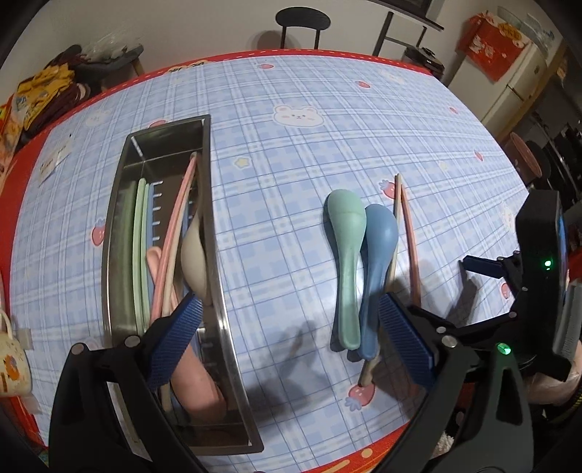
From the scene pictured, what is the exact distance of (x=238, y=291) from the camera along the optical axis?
0.559 ft

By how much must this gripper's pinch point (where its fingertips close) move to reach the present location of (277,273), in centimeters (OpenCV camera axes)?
(-1.1, -0.2, 5.0)

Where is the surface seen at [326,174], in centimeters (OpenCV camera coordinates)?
(3.7, -6.2, 22.9)

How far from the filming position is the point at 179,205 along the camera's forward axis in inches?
6.79

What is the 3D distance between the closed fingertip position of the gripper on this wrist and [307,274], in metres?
0.055

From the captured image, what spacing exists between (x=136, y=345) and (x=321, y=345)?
136 mm

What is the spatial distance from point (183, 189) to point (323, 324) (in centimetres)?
16.4

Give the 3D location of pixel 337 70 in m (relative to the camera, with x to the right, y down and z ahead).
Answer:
(0.090, -0.320, 0.350)

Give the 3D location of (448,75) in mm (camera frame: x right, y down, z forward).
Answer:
(1396, -1409, 1232)

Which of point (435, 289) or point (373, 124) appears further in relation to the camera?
point (373, 124)

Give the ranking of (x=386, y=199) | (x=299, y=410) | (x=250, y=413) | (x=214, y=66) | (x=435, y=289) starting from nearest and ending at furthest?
1. (x=250, y=413)
2. (x=299, y=410)
3. (x=435, y=289)
4. (x=386, y=199)
5. (x=214, y=66)

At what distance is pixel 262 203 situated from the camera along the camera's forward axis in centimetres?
20.5

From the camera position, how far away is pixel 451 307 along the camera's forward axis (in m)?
0.184

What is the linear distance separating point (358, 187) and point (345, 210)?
5.3cm

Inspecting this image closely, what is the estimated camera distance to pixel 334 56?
38.9 centimetres

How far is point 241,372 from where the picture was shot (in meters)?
0.144

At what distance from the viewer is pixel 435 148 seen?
0.286 m

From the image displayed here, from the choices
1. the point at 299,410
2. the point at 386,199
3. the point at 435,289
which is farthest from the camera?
the point at 386,199

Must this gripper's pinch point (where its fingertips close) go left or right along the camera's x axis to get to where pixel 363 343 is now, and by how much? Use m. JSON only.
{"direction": "right", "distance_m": 0.056}

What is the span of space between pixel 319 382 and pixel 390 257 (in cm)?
12.3

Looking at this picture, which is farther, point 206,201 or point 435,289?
point 435,289

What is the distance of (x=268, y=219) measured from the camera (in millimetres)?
199

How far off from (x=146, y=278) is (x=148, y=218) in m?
0.058

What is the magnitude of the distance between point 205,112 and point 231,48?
990 millimetres

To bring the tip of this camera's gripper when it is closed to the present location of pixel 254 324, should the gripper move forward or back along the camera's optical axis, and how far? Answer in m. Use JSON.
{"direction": "forward", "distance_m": 0.031}

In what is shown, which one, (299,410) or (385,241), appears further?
(385,241)

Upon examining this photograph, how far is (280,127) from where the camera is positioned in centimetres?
25.2
